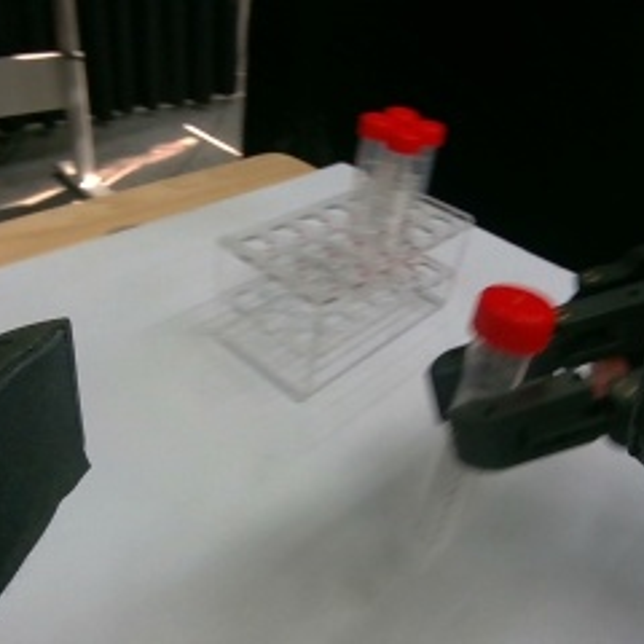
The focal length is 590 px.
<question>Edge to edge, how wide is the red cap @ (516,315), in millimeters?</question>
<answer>~19 mm</answer>
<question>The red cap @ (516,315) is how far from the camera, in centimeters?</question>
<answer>~15.0 cm</answer>
